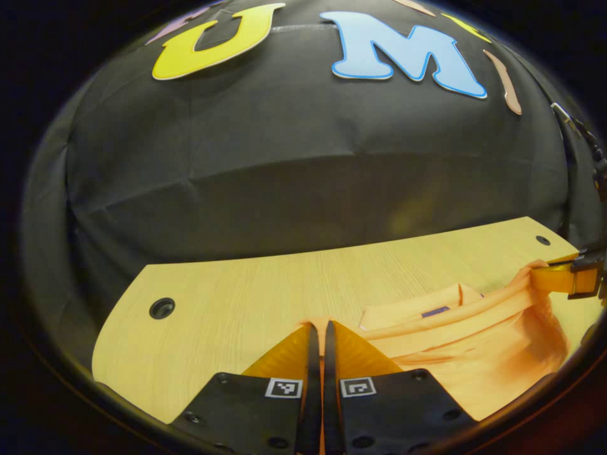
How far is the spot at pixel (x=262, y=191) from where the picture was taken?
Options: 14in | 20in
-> 14in
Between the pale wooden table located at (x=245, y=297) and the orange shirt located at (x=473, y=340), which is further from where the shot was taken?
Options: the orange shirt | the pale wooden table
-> the pale wooden table
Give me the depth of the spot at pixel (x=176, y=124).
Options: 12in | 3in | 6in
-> 12in
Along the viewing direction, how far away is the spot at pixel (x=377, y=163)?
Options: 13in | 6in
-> 13in
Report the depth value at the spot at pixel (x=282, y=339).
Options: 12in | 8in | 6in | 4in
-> 8in
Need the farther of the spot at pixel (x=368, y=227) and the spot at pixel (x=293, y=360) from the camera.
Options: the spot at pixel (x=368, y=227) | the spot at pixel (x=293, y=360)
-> the spot at pixel (x=368, y=227)
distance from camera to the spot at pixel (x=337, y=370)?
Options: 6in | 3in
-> 3in
